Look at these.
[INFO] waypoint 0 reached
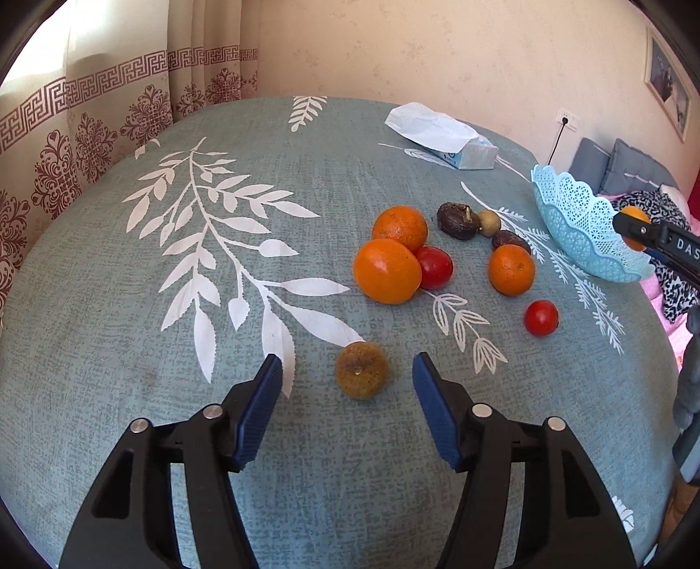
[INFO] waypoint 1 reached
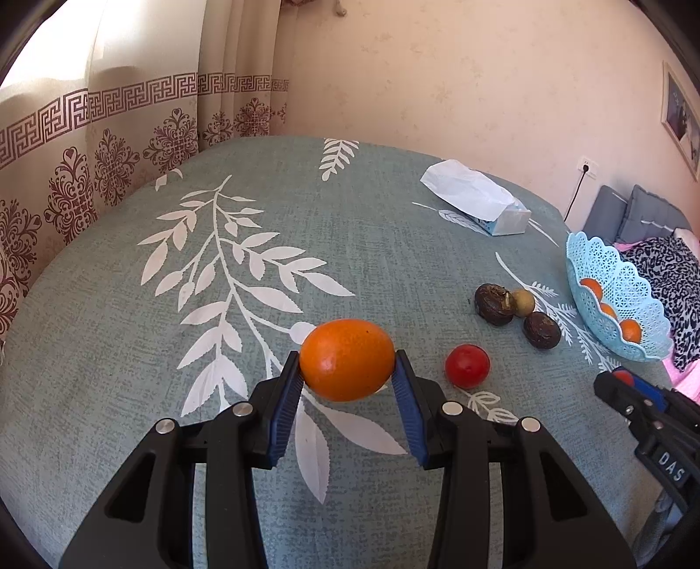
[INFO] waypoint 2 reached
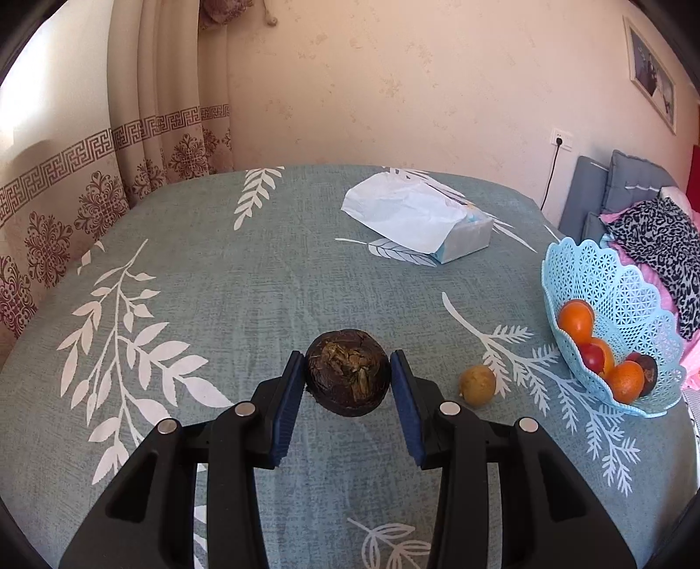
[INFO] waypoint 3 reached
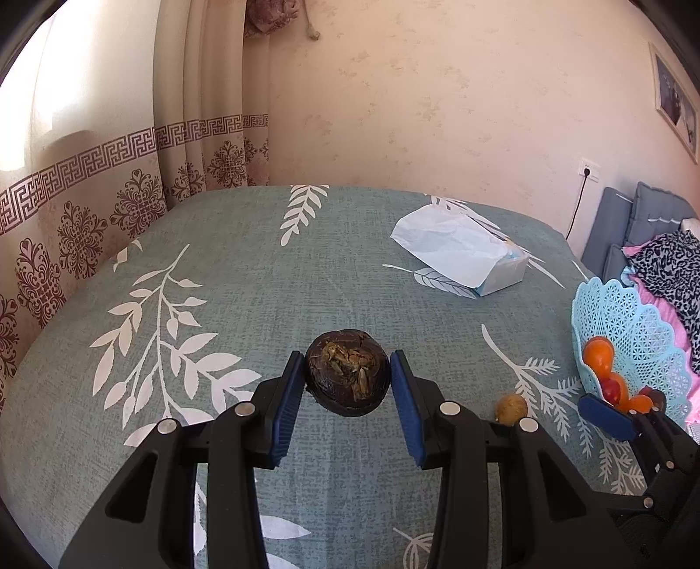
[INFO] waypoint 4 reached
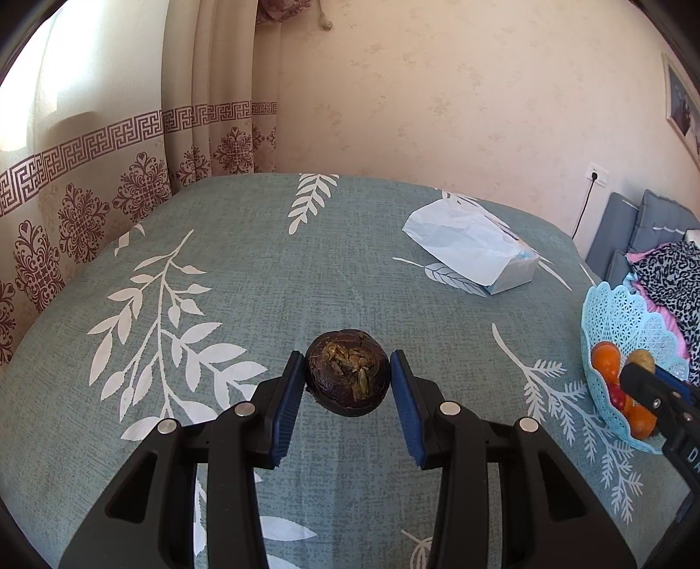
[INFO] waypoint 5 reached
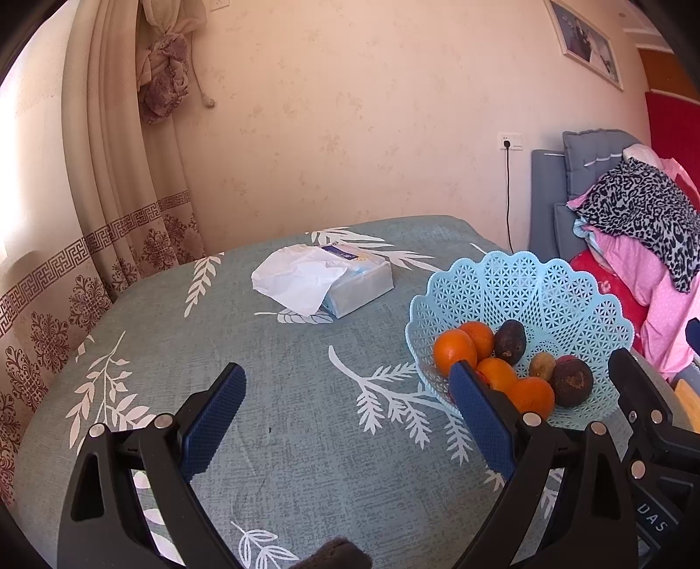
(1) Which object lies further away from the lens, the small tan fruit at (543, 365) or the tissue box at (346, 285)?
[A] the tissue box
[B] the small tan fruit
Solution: [A] the tissue box
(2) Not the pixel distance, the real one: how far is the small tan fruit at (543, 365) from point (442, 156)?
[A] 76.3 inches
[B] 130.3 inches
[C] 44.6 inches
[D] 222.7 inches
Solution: [C] 44.6 inches
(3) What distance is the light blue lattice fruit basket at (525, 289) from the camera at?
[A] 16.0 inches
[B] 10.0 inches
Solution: [B] 10.0 inches
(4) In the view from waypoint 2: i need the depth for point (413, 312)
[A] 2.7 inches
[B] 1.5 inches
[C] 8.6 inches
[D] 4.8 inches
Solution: [C] 8.6 inches
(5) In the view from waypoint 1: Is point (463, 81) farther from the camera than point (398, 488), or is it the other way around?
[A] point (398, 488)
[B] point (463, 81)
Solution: [B] point (463, 81)
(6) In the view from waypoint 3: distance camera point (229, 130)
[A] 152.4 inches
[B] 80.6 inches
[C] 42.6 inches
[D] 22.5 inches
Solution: [D] 22.5 inches
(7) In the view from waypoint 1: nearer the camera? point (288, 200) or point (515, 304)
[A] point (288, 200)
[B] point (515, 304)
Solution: [B] point (515, 304)
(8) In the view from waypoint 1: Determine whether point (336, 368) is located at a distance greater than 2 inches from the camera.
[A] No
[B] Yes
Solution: [B] Yes
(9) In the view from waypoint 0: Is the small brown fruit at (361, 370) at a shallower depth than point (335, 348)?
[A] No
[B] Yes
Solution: [B] Yes
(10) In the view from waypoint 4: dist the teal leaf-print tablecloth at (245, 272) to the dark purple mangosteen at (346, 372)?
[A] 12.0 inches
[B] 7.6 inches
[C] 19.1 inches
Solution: [B] 7.6 inches
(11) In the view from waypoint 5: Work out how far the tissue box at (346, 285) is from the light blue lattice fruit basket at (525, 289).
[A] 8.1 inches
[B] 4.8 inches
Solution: [A] 8.1 inches
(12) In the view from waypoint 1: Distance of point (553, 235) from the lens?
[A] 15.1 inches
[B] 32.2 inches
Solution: [A] 15.1 inches
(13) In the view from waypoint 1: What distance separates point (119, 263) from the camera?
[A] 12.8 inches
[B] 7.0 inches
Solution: [B] 7.0 inches
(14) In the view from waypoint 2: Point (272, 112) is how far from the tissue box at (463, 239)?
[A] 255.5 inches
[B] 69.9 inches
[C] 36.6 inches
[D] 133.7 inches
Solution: [C] 36.6 inches
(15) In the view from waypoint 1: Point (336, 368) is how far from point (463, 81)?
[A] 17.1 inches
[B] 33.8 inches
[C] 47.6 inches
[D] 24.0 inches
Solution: [C] 47.6 inches
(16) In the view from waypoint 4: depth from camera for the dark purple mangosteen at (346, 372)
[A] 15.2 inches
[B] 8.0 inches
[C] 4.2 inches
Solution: [C] 4.2 inches
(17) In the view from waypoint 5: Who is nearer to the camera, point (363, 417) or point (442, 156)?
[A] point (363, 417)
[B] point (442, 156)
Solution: [A] point (363, 417)
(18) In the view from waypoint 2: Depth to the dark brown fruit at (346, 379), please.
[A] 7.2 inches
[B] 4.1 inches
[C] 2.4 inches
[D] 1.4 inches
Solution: [B] 4.1 inches
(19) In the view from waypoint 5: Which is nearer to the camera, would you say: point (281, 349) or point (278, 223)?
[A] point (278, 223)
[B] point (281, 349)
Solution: [B] point (281, 349)
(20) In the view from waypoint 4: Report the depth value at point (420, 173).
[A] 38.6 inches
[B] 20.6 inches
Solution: [A] 38.6 inches
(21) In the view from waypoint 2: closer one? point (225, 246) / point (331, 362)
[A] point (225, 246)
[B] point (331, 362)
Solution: [B] point (331, 362)
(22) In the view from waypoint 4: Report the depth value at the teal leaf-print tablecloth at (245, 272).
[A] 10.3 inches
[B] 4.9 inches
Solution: [A] 10.3 inches
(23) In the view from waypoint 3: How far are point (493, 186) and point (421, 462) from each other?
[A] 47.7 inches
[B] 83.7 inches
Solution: [A] 47.7 inches
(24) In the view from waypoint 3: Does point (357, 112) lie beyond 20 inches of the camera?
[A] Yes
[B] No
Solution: [A] Yes
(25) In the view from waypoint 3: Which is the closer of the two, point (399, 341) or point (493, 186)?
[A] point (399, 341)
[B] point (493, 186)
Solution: [A] point (399, 341)
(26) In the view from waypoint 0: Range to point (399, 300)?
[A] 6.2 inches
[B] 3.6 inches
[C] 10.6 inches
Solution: [A] 6.2 inches
